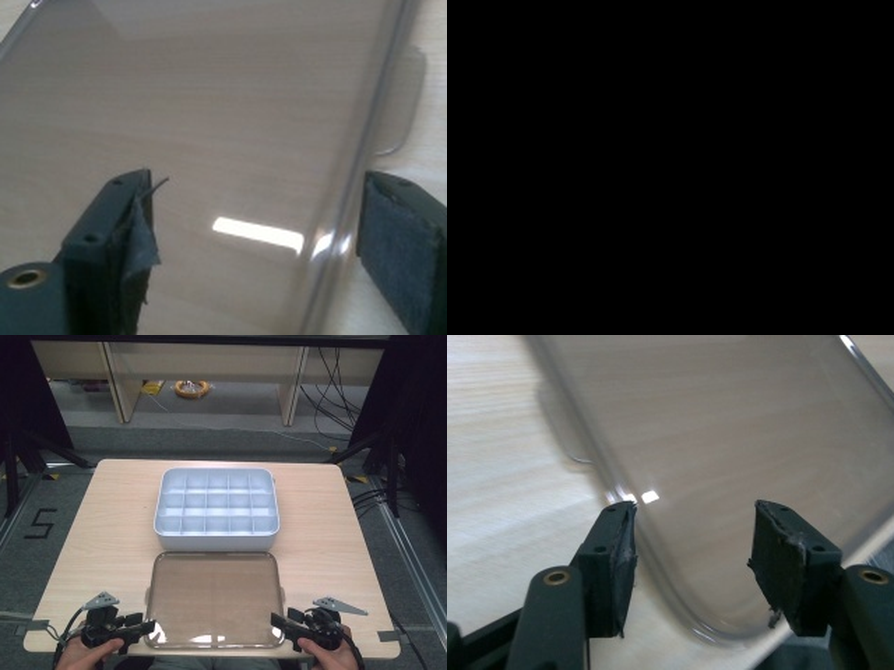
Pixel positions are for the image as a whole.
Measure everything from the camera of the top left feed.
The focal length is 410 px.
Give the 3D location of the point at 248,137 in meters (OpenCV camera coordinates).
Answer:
(0.010, -0.012, 0.168)

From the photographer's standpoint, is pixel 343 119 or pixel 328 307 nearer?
pixel 328 307

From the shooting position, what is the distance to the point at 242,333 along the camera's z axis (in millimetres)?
129

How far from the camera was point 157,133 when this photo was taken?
0.195 meters

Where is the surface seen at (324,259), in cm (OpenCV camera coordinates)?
(3.1, 2.9, 12.9)

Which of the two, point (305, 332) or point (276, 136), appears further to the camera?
point (276, 136)

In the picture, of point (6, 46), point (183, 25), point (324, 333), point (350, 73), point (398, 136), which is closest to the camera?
point (324, 333)

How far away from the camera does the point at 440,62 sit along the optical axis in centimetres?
14.5

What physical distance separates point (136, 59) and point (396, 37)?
0.138 m

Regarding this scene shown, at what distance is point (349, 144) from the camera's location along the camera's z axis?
0.145 metres

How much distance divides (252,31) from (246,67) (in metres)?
0.023

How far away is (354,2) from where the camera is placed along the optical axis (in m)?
0.178

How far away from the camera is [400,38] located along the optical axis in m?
0.157

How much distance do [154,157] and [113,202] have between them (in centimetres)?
10.7

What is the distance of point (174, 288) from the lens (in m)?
0.149

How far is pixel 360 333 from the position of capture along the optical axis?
0.114 meters

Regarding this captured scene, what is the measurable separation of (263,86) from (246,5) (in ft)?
0.195
